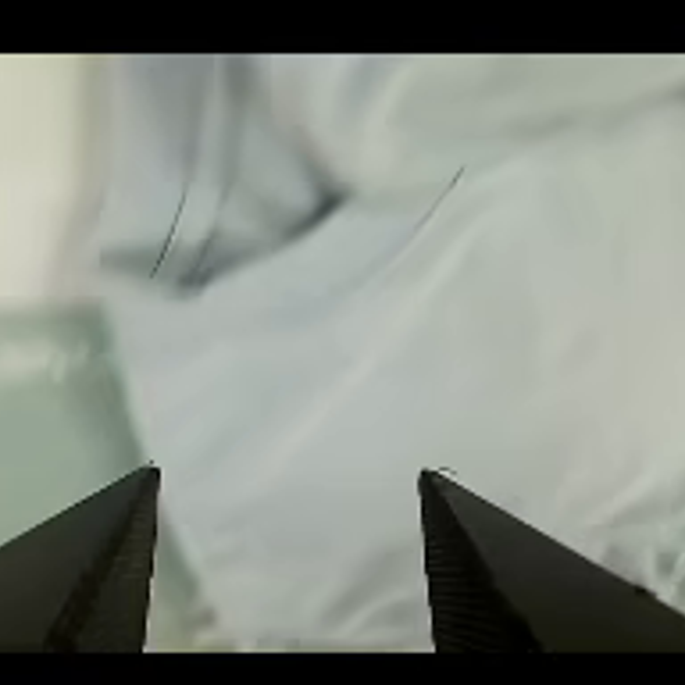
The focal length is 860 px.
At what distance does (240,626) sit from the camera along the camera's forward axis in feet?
1.037

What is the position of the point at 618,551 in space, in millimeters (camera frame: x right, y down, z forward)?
(123, 93, 384)

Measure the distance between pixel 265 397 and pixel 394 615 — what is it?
0.129 meters

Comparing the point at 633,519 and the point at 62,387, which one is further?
the point at 633,519

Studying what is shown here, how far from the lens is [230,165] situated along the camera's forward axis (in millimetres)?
230

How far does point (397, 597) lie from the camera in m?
0.341

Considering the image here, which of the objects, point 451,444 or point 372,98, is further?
point 451,444

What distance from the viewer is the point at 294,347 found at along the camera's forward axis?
26.5cm

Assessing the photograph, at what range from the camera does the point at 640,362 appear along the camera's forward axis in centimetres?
33.1

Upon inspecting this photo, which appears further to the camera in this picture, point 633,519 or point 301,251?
point 633,519

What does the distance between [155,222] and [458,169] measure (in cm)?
9.2

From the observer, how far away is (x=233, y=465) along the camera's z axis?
27.6 centimetres

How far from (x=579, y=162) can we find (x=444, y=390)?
86 millimetres

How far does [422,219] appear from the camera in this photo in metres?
0.262

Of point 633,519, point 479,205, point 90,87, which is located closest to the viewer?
point 90,87

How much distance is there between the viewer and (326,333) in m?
0.267

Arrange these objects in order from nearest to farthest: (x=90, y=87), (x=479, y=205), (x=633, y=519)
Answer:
(x=90, y=87) → (x=479, y=205) → (x=633, y=519)

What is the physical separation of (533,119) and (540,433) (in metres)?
0.122

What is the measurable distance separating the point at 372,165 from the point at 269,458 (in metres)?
0.100

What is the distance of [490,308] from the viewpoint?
28.9 centimetres

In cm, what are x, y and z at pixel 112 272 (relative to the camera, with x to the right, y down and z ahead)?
(-6.2, -1.9, 22.9)

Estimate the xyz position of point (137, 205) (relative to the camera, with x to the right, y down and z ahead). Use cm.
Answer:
(-5.4, -3.6, 22.4)

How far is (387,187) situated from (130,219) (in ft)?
0.247
